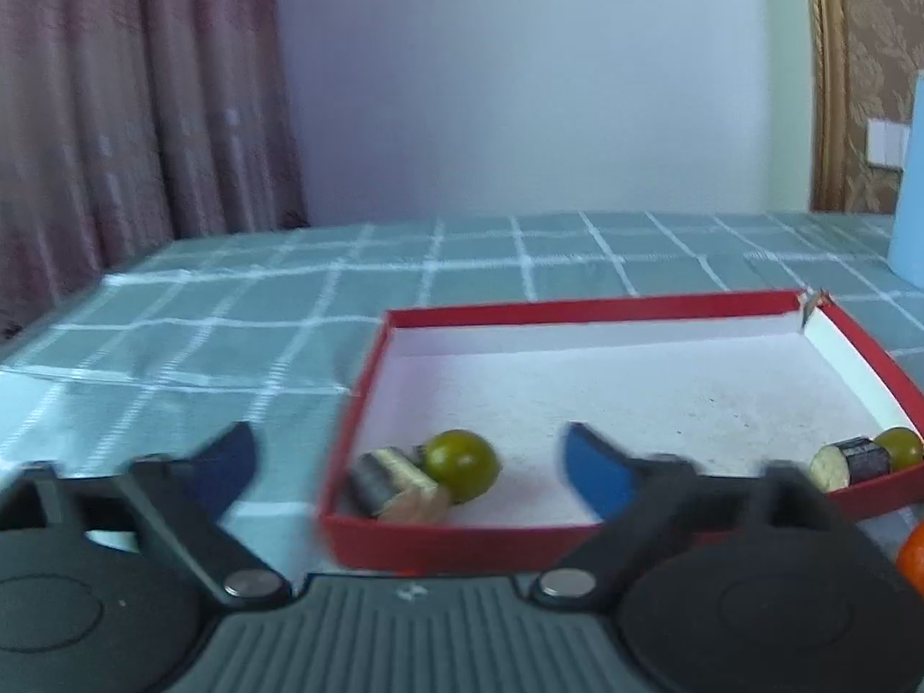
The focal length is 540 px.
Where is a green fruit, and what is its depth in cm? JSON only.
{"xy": [460, 458], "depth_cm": 22.6}
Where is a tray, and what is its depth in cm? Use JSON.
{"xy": [733, 383], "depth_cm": 29.0}
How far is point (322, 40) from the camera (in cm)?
118.7
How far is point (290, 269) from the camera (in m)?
0.543
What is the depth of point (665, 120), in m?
0.993
